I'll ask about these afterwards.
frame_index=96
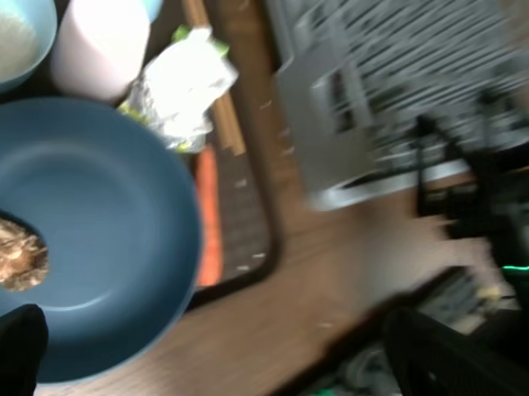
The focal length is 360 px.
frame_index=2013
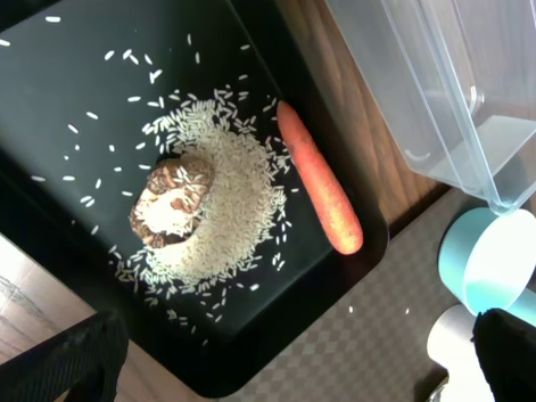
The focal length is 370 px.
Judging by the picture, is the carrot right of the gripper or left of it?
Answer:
Right
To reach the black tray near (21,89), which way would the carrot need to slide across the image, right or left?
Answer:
Left
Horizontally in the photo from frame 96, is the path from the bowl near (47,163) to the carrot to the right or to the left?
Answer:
Right
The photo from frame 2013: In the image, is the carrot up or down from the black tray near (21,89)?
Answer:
Down
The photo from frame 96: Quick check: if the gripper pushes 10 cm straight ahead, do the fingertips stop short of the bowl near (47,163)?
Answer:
Yep
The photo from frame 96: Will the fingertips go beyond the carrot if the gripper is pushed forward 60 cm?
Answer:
Yep
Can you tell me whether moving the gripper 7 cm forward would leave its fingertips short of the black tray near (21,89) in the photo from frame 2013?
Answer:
Yep
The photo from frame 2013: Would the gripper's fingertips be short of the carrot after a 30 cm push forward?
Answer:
Nope
